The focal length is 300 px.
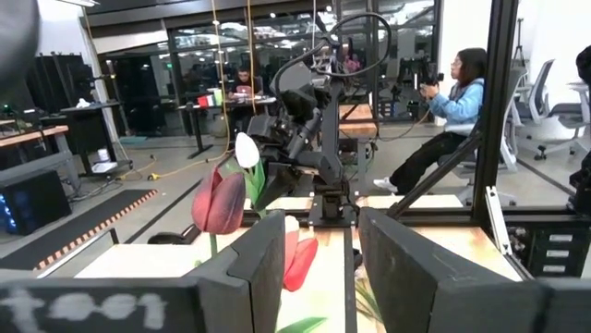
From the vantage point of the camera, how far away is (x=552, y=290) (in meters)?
0.035

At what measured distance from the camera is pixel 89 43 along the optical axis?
14.854 ft

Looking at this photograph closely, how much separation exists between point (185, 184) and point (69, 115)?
63.24 inches

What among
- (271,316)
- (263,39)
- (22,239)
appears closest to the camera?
(271,316)

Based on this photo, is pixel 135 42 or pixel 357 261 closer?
pixel 357 261

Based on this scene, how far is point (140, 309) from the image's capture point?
3.5 cm

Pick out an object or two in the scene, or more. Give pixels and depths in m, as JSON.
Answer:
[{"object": "person", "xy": [452, 111], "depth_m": 1.795}]

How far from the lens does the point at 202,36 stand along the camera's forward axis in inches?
185.50

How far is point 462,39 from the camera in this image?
12.963ft

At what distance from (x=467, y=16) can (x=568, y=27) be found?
1.061 meters

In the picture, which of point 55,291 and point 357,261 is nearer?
point 55,291

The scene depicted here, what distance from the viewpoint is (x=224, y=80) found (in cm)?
474.5

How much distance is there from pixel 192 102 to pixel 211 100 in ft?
1.359

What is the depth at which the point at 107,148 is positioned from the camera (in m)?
4.098

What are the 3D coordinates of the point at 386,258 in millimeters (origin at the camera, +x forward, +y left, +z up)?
(80, -24, -24)

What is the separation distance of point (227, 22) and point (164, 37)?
1043 millimetres

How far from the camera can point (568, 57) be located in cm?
320.6

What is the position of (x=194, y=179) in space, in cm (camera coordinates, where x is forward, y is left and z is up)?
(371.0, 127.9, -13.1)
